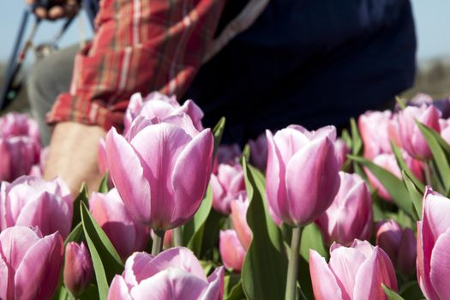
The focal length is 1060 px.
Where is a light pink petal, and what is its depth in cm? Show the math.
Location: (192, 176)
Edges: (177, 225), (205, 129)
Span in pixels = √((205 - 177)² + (225 - 129)²) = 100 px
True span ≈ 5.6 cm
Distance from the camera = focal length × true span / span in pixels = 1060 × 5.6 / 100 = 59.4 cm
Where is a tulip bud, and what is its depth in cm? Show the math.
Location: (301, 173)
Edges: (296, 225), (305, 129)
Span in pixels = √((305 - 296)² + (225 - 129)²) = 96 px
True span ≈ 5.8 cm
Distance from the camera = focal length × true span / span in pixels = 1060 × 5.8 / 96 = 64.0 cm
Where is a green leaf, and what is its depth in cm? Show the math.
Location: (198, 225)
Edges: (190, 249), (210, 186)
Span in pixels = √((210 - 190)² + (249 - 186)²) = 66 px
True span ≈ 4.9 cm
Distance from the camera = focal length × true span / span in pixels = 1060 × 4.9 / 66 = 78.7 cm
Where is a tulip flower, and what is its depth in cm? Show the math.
Location: (160, 173)
Edges: (136, 118), (184, 223)
Span in pixels = √((184 - 136)² + (223 - 118)²) = 115 px
True span ≈ 6.5 cm
Distance from the camera = focal length × true span / span in pixels = 1060 × 6.5 / 115 = 59.9 cm
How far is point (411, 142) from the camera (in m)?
0.900
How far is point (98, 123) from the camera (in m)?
1.073
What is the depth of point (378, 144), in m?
1.121
